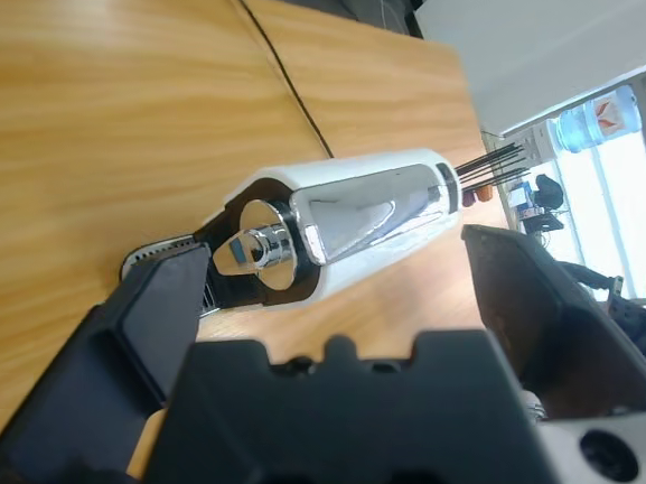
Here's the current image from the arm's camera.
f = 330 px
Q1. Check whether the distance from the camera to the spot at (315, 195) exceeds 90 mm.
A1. yes

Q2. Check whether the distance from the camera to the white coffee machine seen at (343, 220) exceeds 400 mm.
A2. no

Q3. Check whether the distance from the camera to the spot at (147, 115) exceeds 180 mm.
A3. yes

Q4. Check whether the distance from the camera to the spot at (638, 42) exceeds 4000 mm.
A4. no

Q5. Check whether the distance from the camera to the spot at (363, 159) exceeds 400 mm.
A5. no

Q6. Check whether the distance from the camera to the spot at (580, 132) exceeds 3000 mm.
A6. no

